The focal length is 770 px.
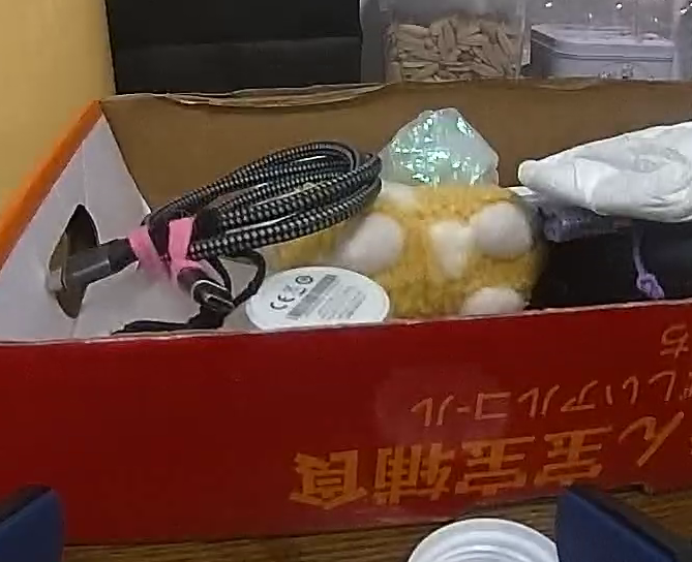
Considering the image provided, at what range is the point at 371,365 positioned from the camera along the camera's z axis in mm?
175

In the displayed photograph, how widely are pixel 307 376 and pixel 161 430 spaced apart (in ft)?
0.126

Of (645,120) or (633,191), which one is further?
(645,120)

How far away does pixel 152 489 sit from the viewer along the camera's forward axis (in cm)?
19.1

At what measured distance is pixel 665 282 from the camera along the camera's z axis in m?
0.230

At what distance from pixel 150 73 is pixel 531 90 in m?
0.285

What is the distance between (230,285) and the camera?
224 millimetres

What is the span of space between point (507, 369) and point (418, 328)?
26 millimetres

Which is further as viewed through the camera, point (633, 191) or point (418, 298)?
point (418, 298)

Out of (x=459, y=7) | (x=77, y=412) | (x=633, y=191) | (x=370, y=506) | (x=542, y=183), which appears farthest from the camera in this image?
(x=459, y=7)

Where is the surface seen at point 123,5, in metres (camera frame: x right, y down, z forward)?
(-0.157, -0.198, 0.513)

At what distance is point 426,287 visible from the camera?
27.1 centimetres

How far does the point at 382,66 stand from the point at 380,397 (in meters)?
0.449

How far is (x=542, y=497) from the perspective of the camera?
0.207 meters

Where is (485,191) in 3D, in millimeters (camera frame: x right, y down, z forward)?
(52, -33, 283)

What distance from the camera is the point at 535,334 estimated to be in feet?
0.578

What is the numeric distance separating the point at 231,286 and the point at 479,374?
81 millimetres

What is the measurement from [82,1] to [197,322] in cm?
28.2

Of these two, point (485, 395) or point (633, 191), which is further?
point (633, 191)

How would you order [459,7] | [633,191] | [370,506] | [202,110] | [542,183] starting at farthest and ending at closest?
[459,7] → [202,110] → [542,183] → [633,191] → [370,506]

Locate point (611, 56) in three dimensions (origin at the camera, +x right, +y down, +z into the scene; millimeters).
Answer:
(200, -169, 541)

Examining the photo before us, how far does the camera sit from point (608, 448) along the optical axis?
199 mm

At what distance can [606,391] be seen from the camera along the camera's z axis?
0.617 ft
